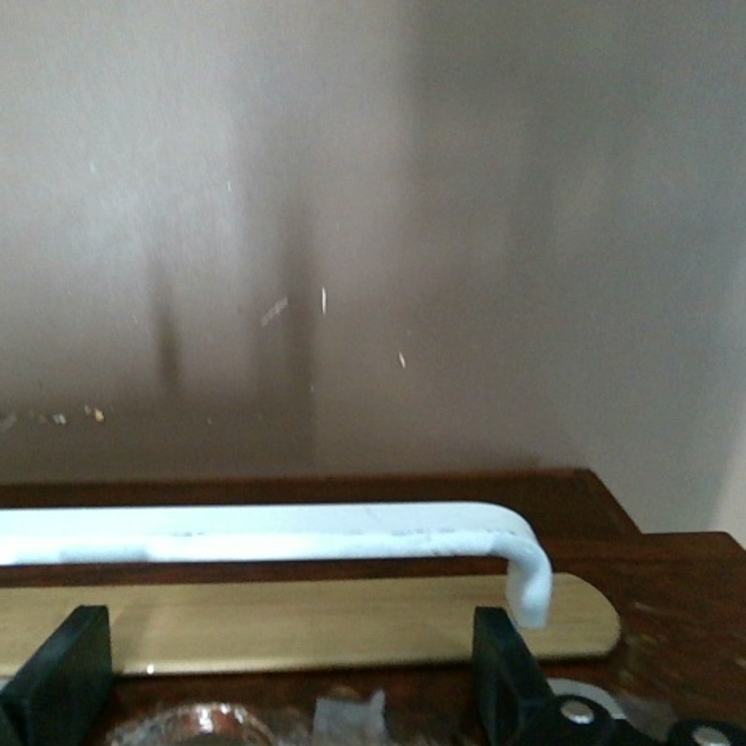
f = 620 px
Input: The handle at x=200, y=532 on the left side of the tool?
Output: Yes.
